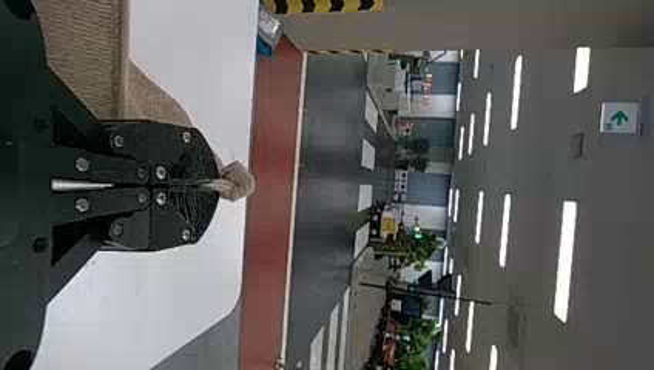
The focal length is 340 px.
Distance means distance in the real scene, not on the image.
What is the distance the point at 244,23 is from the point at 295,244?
295.5cm

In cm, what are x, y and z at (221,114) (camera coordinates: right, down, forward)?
(-15.7, -9.8, 47.5)

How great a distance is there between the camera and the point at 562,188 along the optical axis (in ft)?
12.449

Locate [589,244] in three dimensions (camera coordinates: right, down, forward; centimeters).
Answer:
(240.8, 56.9, 309.8)

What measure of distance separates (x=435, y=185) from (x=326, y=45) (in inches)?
525.82

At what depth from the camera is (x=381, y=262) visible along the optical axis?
9.490 meters

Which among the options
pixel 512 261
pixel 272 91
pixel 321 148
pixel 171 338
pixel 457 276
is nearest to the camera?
pixel 171 338

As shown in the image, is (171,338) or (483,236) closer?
(171,338)

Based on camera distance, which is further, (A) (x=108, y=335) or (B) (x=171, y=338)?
(B) (x=171, y=338)

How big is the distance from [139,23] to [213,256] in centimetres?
30.5

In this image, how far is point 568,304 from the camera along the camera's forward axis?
3.398 metres

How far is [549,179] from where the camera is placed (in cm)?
415.0

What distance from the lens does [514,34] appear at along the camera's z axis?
2309 mm

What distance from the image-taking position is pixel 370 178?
835.8cm

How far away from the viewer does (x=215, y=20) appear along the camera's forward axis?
446 millimetres

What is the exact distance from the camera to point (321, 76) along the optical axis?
147.51 inches

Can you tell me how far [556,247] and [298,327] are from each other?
10.051 ft

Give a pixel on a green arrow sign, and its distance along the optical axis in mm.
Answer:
(620, 119), 2498 mm
